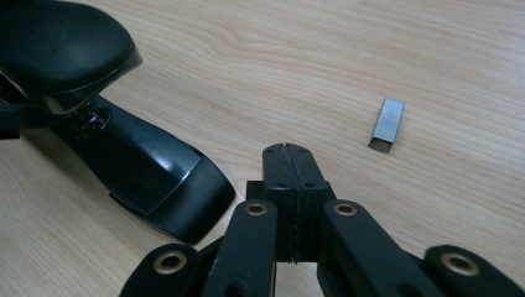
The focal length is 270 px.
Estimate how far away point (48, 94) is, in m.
0.072
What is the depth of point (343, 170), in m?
0.158
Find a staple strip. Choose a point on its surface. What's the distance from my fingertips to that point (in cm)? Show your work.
Where the fingertips would meet: at (283, 163), depth ≈ 11.2 cm
Staple strip: at (386, 124), depth ≈ 16.3 cm
Forward = object depth - fingertip depth = 16.3 - 11.2 = 5.1 cm
Right of the fingertips ≈ 6.7 cm
Down from the fingertips ≈ -2.1 cm
Total distance = √(forward² + right² + down²) = √(5.1² + 6.7² + (-2.1)²) = 8.7 cm
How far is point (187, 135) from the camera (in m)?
0.184
